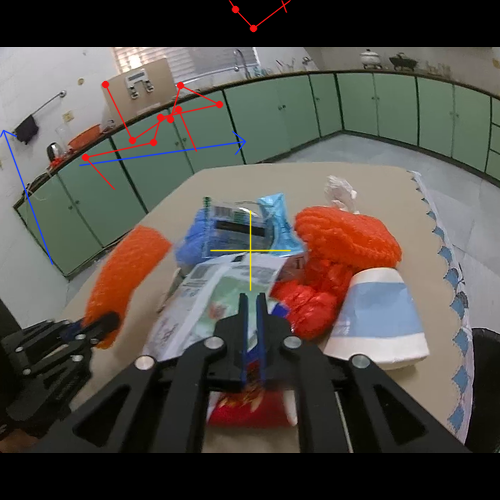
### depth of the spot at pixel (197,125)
~53 inches

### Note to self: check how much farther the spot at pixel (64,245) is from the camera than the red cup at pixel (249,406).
~42 inches

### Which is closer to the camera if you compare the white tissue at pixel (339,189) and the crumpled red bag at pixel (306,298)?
the crumpled red bag

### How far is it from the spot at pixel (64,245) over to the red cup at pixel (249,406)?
~69 inches

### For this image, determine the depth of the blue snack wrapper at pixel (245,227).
~9 inches

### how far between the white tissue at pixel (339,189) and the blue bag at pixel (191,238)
~8 inches

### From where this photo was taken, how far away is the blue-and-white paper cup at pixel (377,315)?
~5 inches

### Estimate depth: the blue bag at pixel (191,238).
~10 inches

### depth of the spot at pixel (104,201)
~49 inches

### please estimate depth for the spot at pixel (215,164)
~62 inches

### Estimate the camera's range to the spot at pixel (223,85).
~50 inches

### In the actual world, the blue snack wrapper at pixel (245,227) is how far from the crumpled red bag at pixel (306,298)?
~4 inches

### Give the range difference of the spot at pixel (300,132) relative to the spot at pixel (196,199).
~53 inches

